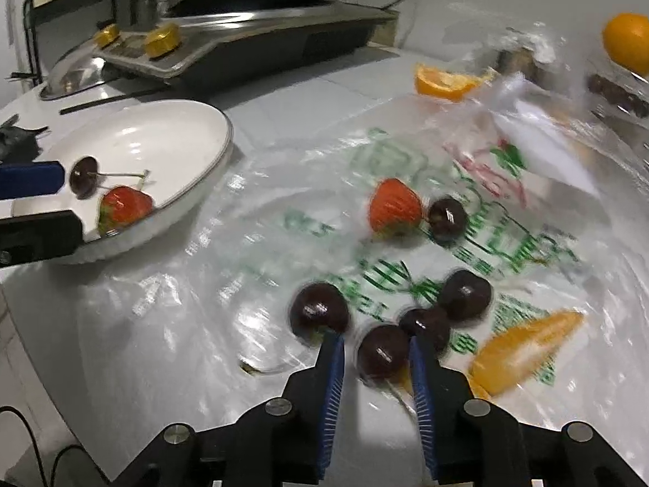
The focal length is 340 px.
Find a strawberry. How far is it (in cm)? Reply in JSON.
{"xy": [393, 208], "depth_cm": 18.8}
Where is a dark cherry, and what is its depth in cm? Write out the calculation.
Position in the image: (382, 350)
Edge pixels: (383, 324), (383, 382)
Size in the image = 382 − 324 = 58 px
Real size ≈ 2.5 cm
Depth = focal length × real size ÷ size in the image = 340 × 2.5 ÷ 58 = 14.7 cm
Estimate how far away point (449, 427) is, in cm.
7.4
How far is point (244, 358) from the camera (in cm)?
14.1
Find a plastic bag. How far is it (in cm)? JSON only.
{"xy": [632, 278], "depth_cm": 16.1}
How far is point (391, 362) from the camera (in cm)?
13.4
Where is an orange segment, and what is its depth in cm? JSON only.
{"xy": [525, 342], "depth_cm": 14.2}
